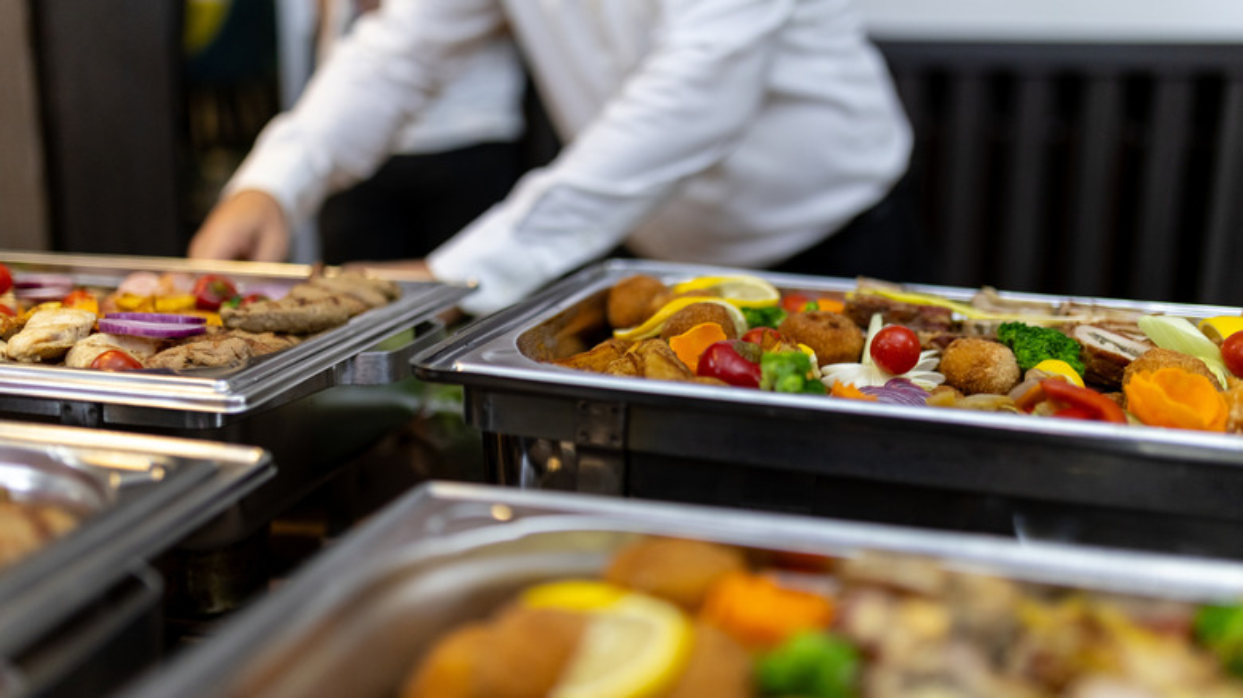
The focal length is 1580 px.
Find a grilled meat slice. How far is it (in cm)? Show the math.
Location: (109, 345)
Edges: (66, 356), (168, 341)
Span in the image = sqrt((168 - 66)**2 + (356 - 341)**2) = 103 px
True span ~ 5.6 cm
Distance from the camera = focal length * true span / span in the image = 1580 * 5.6 / 103 = 85.9 cm
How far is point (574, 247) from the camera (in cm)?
119.8
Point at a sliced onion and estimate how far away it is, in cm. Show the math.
Location: (150, 329)
Edges: (99, 325), (206, 330)
Span in the image = sqrt((206 - 99)**2 + (330 - 325)**2) = 107 px
True span ~ 6.0 cm
Distance from the camera = focal length * true span / span in the image = 1580 * 6.0 / 107 = 88.6 cm
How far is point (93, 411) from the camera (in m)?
0.783
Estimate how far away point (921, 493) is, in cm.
74.6
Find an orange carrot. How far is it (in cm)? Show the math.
Location: (762, 609)
Edges: (703, 604), (832, 617)
Span in the image = sqrt((832 - 703)**2 + (617 - 604)**2) = 130 px
True span ~ 5.0 cm
Distance from the camera = focal length * true span / span in the image = 1580 * 5.0 / 130 = 60.8 cm
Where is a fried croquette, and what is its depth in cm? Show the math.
Location: (673, 569)
Edges: (604, 571), (745, 568)
Span in the image = sqrt((745 - 604)**2 + (571 - 568)**2) = 141 px
True span ~ 5.6 cm
Distance from the camera = focal length * true span / span in the image = 1580 * 5.6 / 141 = 62.8 cm
